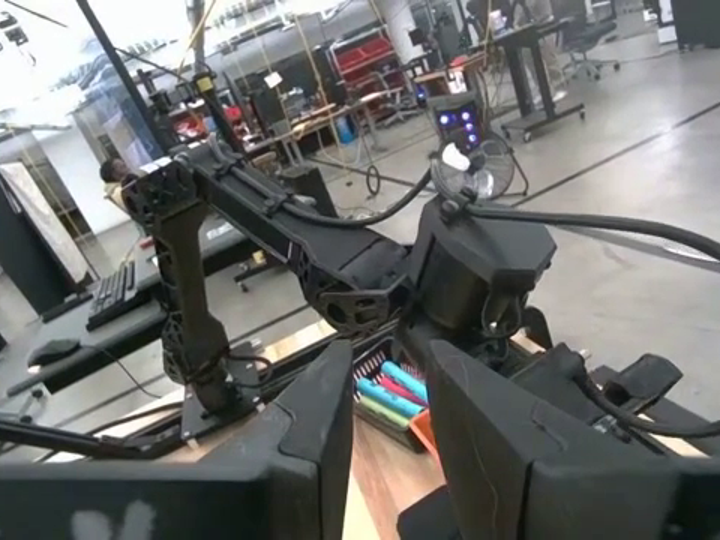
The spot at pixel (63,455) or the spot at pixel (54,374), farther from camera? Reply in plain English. Of the pair the spot at pixel (63,455) and the spot at pixel (54,374), the one farther out is the spot at pixel (54,374).
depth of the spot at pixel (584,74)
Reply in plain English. The scene depth at the spot at pixel (584,74) is 540cm.
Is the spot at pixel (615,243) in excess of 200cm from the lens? yes
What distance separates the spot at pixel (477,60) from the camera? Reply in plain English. Looking through the camera, the spot at pixel (477,60) is about 457cm away.
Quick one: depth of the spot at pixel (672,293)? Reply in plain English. The estimated depth of the spot at pixel (672,293) from the camera is 198cm.
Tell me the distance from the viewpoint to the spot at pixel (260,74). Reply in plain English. Relative to the camera, the spot at pixel (260,74) sits at a depth of 456cm.
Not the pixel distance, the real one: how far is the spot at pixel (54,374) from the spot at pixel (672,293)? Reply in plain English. Going straight from the spot at pixel (54,374) to the spot at pixel (672,293) covers 214cm.
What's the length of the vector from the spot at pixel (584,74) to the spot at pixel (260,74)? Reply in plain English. Measured in 3D, the distance from the spot at pixel (584,74) to the spot at pixel (260,74) is 351cm.
